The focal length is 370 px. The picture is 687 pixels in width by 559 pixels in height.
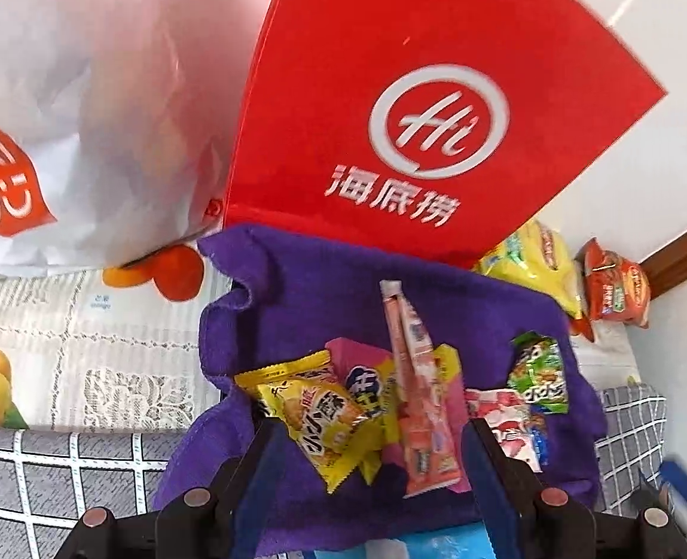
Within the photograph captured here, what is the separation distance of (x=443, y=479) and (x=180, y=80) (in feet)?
0.961

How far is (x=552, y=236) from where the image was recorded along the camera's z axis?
410 mm

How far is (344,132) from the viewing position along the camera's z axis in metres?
0.207

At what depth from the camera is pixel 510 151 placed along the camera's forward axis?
0.216m

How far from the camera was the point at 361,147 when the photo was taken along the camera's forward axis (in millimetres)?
218

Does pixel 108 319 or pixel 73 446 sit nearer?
pixel 73 446

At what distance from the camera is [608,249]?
49.0cm

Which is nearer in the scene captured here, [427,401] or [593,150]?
[427,401]

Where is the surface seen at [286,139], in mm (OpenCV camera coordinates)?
(-35, -84, 209)

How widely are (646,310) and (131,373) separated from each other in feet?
2.321

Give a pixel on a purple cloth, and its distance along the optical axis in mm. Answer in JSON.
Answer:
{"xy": [316, 293], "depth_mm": 288}

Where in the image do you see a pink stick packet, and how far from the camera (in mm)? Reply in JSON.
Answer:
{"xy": [424, 425], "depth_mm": 182}

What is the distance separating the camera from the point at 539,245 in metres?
0.382

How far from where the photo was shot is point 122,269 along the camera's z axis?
0.245m

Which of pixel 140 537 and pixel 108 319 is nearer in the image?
pixel 140 537

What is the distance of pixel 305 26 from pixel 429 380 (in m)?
0.193

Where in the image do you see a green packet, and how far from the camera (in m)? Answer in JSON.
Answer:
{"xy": [540, 374], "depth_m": 0.283}

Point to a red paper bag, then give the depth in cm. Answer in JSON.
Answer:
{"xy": [430, 114], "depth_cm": 19.6}

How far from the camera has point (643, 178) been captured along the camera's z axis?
0.351 meters

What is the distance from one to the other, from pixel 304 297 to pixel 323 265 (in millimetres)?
29

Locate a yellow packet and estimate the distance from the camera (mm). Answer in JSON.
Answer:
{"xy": [316, 419], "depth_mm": 188}

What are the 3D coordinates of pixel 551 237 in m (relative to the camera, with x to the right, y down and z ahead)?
(0.256, -0.059, 0.406)

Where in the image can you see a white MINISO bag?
(23, 125)
